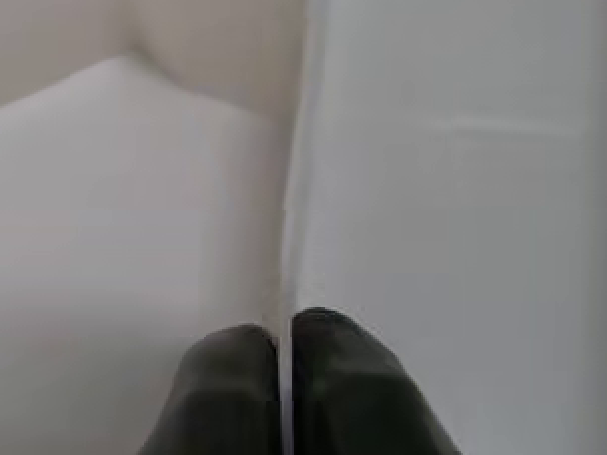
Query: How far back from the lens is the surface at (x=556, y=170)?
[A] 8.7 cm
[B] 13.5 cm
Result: [B]
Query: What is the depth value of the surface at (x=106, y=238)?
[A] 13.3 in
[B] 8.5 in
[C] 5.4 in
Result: [C]
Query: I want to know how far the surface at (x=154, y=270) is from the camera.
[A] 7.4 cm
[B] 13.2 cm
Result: [B]
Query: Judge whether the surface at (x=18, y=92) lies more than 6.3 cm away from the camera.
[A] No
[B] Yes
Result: [B]
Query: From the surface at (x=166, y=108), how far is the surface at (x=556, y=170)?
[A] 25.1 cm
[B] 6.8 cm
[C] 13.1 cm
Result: [B]
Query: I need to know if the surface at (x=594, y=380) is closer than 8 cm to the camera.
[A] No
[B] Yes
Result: [A]
